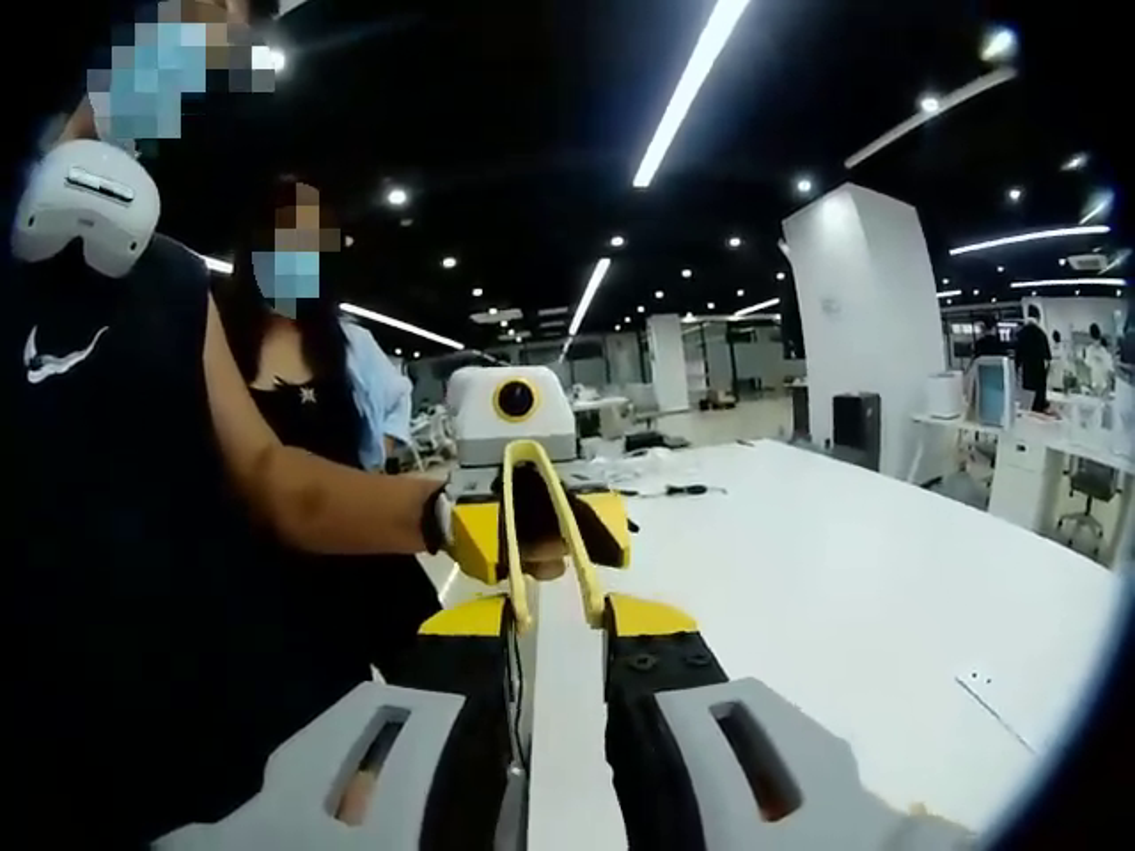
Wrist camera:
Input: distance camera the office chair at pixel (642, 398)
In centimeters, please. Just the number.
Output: 557.6
